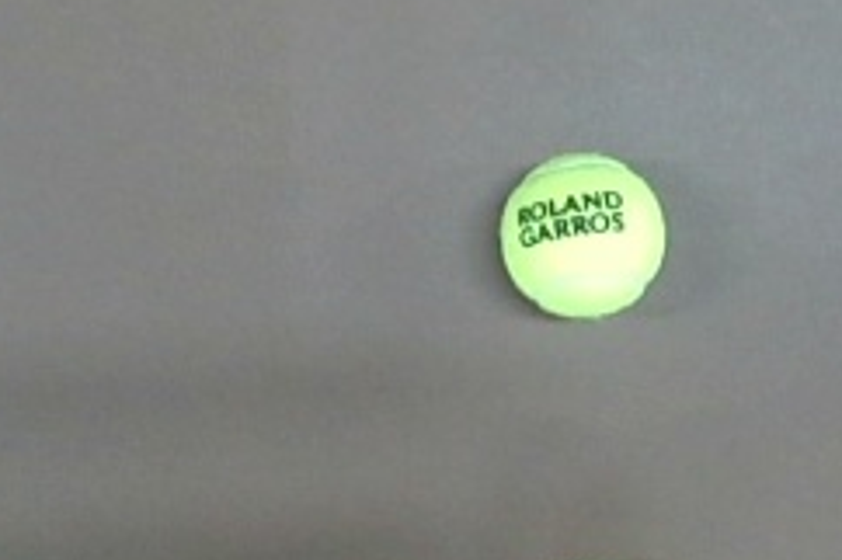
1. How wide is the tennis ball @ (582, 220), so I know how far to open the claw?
6.4cm
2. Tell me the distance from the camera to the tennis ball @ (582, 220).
53.2cm
